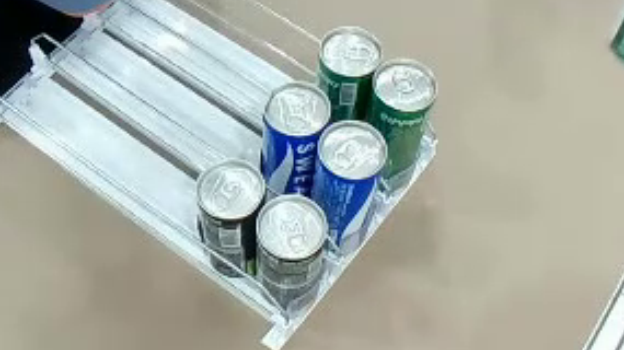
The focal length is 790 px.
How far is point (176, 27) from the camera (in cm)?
80.0
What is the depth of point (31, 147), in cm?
73.4
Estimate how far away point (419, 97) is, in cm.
61.0
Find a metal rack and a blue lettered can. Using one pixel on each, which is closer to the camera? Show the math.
Metal rack: pixel (154, 95), depth ≈ 76.0 cm
Blue lettered can: pixel (353, 145), depth ≈ 58.6 cm
Compare the depths: 58.6 < 76.0
Closer: blue lettered can
